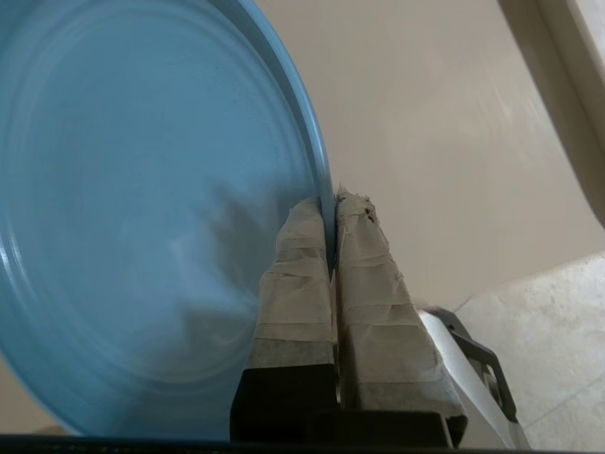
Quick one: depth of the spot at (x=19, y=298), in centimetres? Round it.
It's about 19 cm away.
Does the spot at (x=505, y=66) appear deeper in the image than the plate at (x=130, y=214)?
nope
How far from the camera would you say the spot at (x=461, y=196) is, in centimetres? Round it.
Somewhere near 17 cm.
